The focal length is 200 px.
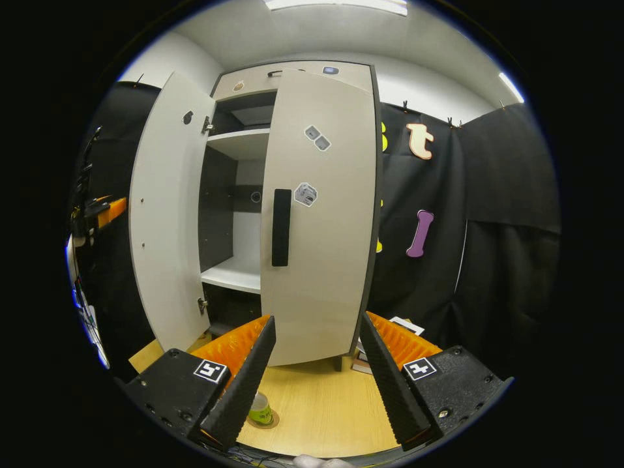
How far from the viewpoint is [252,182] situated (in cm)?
78.2

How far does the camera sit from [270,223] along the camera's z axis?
0.353 metres

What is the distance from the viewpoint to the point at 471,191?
0.863 m

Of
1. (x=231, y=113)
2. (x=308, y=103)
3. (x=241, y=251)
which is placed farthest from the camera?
(x=241, y=251)

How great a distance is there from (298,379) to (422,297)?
0.912 meters

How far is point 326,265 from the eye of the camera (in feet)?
1.314

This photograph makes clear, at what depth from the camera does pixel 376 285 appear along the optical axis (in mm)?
1010

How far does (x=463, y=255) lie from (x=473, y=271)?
0.478 feet

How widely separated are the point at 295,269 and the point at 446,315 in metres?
1.228

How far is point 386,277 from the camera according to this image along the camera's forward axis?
1001 mm

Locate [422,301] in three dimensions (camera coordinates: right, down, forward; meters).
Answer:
(0.684, 0.453, 0.997)

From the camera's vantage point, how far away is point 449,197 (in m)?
0.927

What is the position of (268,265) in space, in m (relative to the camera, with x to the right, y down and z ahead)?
(-0.082, 0.067, 0.362)

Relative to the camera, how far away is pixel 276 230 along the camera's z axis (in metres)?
0.350

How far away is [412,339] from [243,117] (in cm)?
91.7

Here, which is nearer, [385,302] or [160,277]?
[160,277]

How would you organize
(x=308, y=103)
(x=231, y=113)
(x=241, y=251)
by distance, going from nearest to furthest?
(x=308, y=103) < (x=231, y=113) < (x=241, y=251)

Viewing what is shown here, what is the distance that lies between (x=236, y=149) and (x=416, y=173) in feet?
2.943

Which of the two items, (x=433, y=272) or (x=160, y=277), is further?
(x=433, y=272)

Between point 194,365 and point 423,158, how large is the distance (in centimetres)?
123.8

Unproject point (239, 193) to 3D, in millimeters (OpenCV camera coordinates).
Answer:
(-302, -199, 776)

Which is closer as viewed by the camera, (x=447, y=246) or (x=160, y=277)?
(x=160, y=277)

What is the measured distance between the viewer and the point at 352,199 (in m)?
0.406
